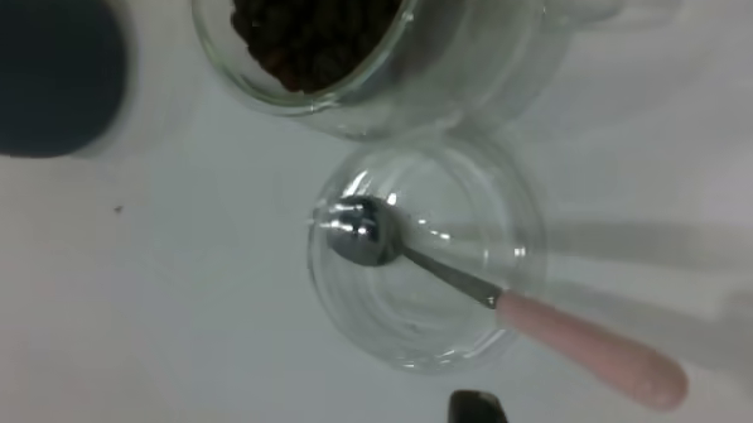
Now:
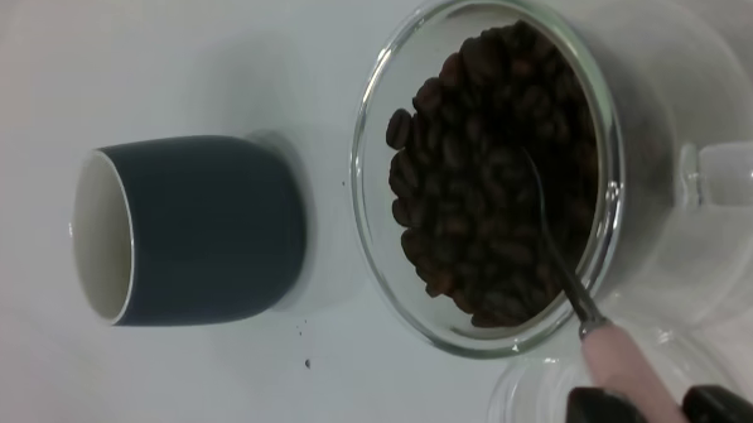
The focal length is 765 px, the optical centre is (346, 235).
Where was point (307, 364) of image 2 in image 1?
[114, 211]
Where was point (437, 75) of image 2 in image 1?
out of view
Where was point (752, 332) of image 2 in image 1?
[529, 128]
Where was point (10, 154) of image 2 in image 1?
out of view
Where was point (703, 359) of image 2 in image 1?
[488, 156]
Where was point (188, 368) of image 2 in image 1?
out of view
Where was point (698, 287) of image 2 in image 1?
[490, 94]
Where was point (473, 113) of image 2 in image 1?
out of view
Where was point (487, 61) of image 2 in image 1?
out of view
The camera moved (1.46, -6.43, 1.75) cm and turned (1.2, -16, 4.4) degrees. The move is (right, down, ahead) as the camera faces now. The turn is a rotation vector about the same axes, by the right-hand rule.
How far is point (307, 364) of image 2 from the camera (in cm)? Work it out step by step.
Same point in image 1: (114, 211)
Lens distortion: small
Corrected for the turn = (114, 211) rotated by (-1.2, 16, -4.4) degrees = (334, 237)
Shift in y = 237 - 364 = -127 px
Pixels from centre = 237 - 235 = 2 px
Depth = (focal length * move down - pixels from centre * move ahead) / shift = (765 * (-6.43) - 2 * 1.75) / (-127) = (-4918.95 - 3.5) / (-127) = -4922.45 / (-127) = 38.8 cm
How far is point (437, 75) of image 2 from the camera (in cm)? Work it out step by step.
Same point in image 1: out of view, so can't triangulate
Estimated depth ≈ 21.0 cm
